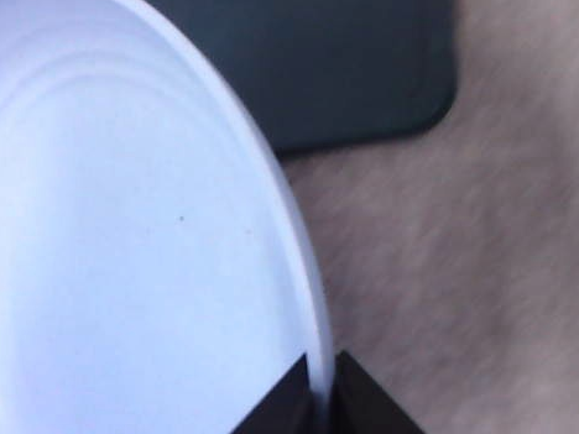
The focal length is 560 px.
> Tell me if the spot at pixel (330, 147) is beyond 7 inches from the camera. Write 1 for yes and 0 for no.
1
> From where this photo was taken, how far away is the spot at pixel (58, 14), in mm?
Around 155 millimetres.
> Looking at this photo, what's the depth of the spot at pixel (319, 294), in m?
Looks like 0.102 metres.
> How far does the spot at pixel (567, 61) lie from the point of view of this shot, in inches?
8.7 inches.
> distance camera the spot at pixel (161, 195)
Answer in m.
It's about 0.157 metres away.
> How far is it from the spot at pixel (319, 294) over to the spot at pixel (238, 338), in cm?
Just about 5.0 centimetres.
